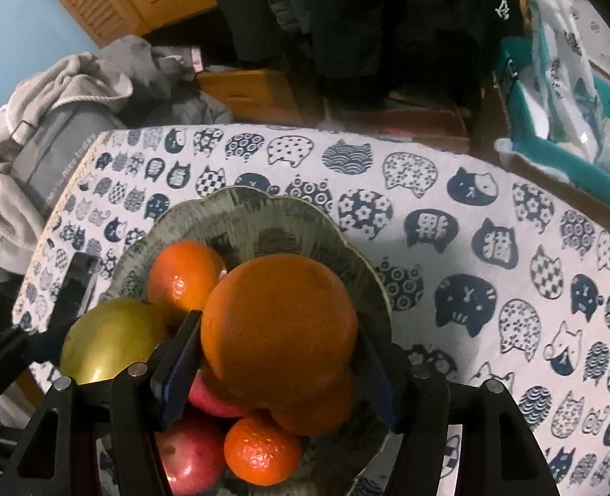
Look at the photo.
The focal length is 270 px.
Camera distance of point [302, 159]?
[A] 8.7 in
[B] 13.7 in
[A]
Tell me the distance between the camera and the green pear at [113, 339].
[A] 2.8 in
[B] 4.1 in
[B]
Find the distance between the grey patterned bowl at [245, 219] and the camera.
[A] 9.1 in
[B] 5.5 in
[A]
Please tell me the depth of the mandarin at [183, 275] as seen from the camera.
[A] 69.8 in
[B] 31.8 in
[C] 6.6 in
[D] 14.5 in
[C]
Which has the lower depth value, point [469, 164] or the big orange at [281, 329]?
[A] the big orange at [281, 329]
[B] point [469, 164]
[A]
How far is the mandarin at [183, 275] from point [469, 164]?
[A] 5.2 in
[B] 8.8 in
[B]
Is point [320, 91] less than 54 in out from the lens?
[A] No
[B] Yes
[B]
